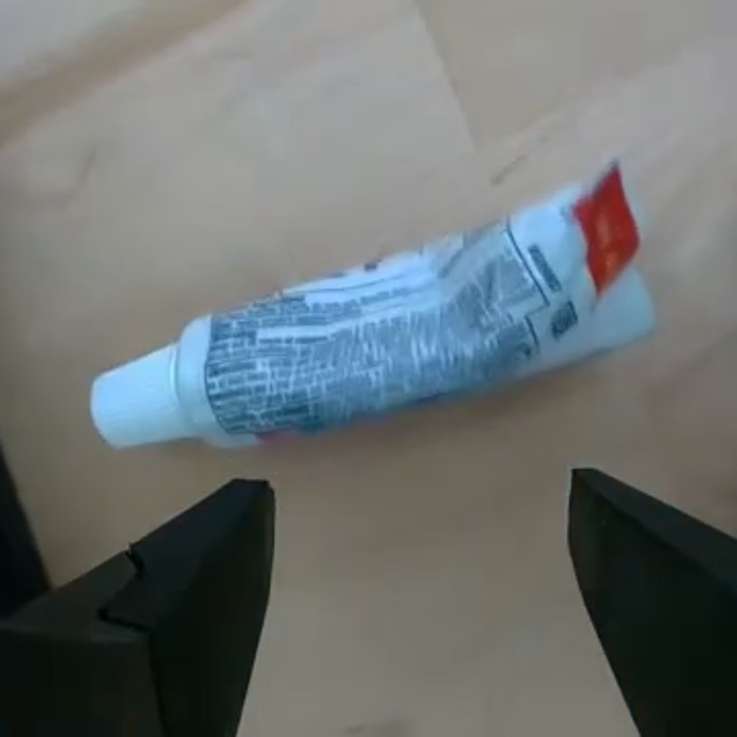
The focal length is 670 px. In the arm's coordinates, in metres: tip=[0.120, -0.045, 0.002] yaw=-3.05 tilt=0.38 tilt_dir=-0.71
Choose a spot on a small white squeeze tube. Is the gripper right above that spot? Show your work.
Small white squeeze tube: at (373, 326)
Spot straight below the gripper: (441, 460)
Error right in the image: about -0.010 m
Error up in the image: about 0.027 m
Image right, in the arm's axes = (cos(yaw), sin(yaw)) = (cos(-3.05), sin(-3.05)) = (-0.996, -0.091)
Image up, in the arm's axes = (-sin(yaw), cos(yaw)) = (0.091, -0.996)
Move = error right * image right + error up * image up = -0.010 * (-0.996, -0.091) + 0.027 * (0.091, -0.996) = (0.012, -0.026) m
New position = tip + move = (0.120, -0.045) + (0.012, -0.026) = (0.132, -0.071) m
Distance to move = sqrt(0.012^2 + (-0.026)^2) = 0.029 m
Lined up (within 0.02 m)? 0.029 >= 0.02, so no
